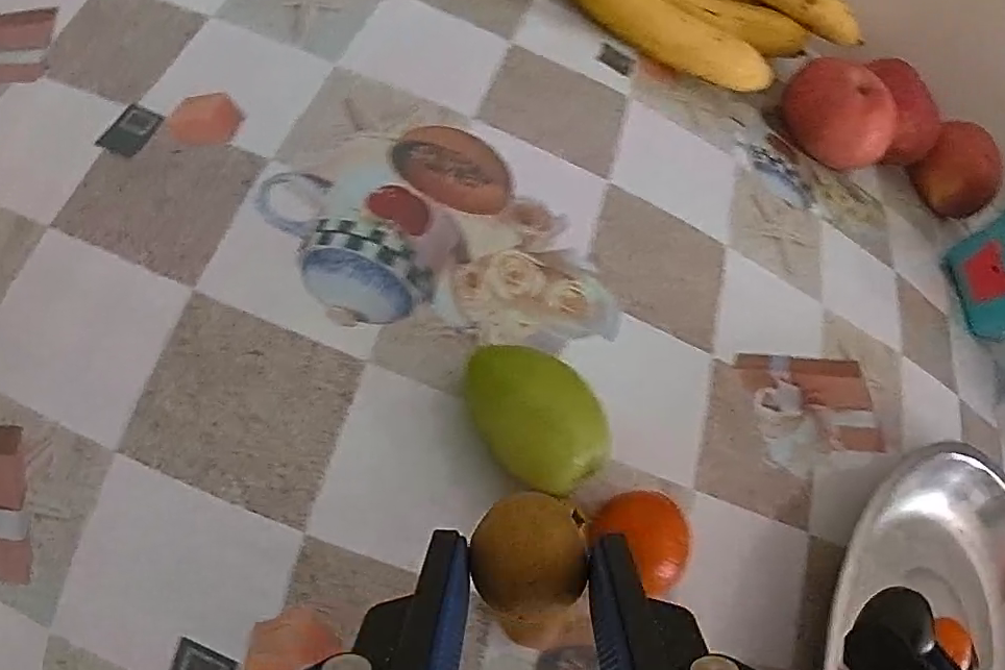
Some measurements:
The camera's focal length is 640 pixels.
The real width of the green mango near (x=536, y=411) is roughly 3.6 centimeters.
At its longest, the green mango near (x=536, y=411) measures roughly 5.3 centimeters.
The camera's distance to the green mango near (x=536, y=411) comes out to 19.2 centimeters.
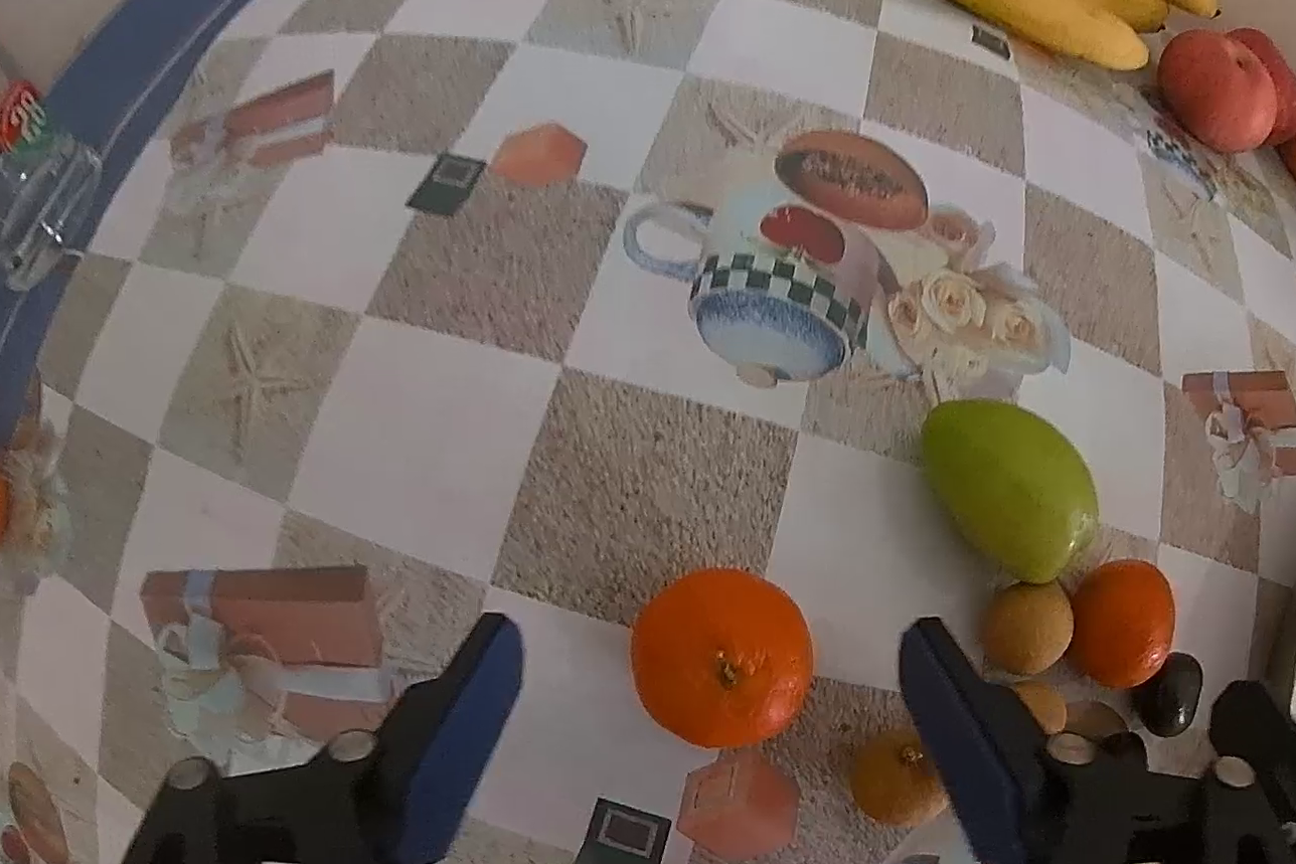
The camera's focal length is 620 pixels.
The real width of the orange near (x=719, y=648) is roughly 3.8 centimeters.
The camera's distance to the orange near (x=719, y=648) comes out to 11.7 centimeters.
